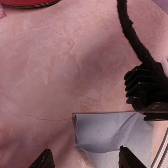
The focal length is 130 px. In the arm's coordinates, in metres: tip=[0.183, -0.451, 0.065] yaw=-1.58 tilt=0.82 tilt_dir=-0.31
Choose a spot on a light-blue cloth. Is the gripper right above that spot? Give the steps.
Light-blue cloth: at (110, 135)
Where the gripper would land: (72, 146)
Error right in the picture ≈ 0.052 m
Error up in the picture ≈ 0.010 m
Picture right, in the arm's axes = (cos(yaw), sin(yaw)) = (cos(-1.58), sin(-1.58)) = (-0.009, -1.000)
Picture up, in the arm's axes = (-sin(yaw), cos(yaw)) = (1.000, -0.009)
Move = error right × picture right + error up × picture up = 0.052 × (-0.009, -1.000) + 0.010 × (1.000, -0.009) = (0.010, -0.052) m
Goal = tip + move = (0.183, -0.451) + (0.010, -0.052) = (0.193, -0.503) m
Length of the move = √(0.010² + (-0.052)²) = 0.053 m
Lined up (within 0.02 m)? 0.053 ≥ 0.02, so no
